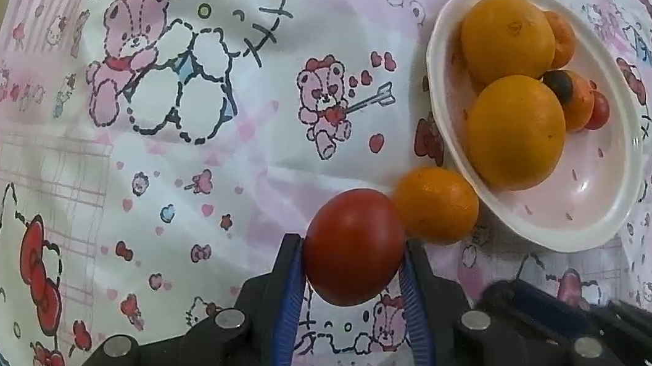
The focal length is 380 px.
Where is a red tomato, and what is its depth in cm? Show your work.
Position in the image: (353, 244)
Endpoints: (332, 199), (374, 296)
Span in pixels = √((374 - 332)² + (296 - 199)²) = 106 px
Physical span ≈ 3.2 cm
Depth = focal length · physical span / span in pixels = 380 · 3.2 / 106 = 11.5 cm
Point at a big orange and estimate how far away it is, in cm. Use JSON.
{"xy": [514, 127], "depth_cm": 18.1}
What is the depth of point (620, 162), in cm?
24.4
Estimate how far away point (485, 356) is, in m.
0.063
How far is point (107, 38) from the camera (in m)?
0.161
